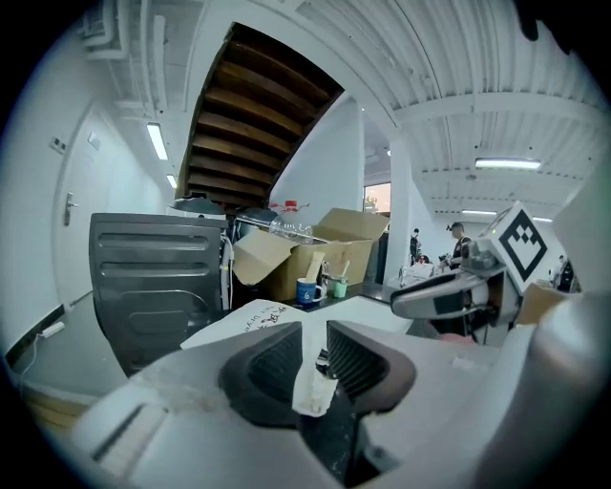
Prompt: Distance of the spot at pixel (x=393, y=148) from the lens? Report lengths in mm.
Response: 1587 mm

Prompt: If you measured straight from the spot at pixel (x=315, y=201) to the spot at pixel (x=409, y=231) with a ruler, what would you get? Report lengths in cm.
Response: 116.9 cm

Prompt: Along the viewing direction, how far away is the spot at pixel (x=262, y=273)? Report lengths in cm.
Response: 48.1 cm

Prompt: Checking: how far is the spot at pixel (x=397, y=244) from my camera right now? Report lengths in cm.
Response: 158.9 cm

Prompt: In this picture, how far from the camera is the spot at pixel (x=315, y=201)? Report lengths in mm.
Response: 1536 mm

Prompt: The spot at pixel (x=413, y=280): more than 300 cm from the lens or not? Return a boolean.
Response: false

